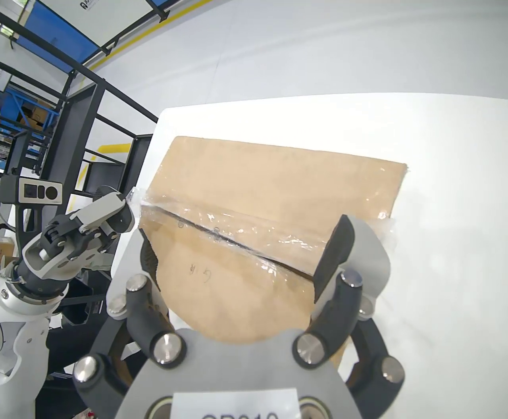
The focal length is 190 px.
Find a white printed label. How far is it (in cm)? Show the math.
Pixel: (267, 403)
Edge pixels: (172, 403), (298, 403)
Apparent span = 298 − 172 = 126 px
Actual span ≈ 3.5 cm
Distance from the camera = focal length × actual span / apparent span = 190 × 3.5 / 126 = 5.3 cm
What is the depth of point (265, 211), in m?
0.211
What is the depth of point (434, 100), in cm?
28.6
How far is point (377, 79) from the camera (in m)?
0.855
